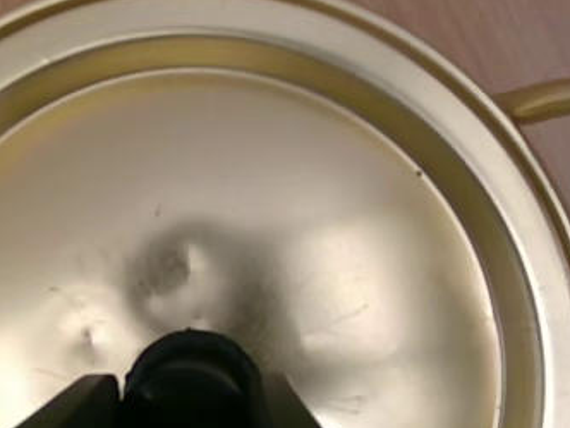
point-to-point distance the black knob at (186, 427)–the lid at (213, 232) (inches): 1.7
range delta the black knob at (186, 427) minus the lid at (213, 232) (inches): -1.1
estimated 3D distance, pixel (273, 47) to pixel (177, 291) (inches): 2.2
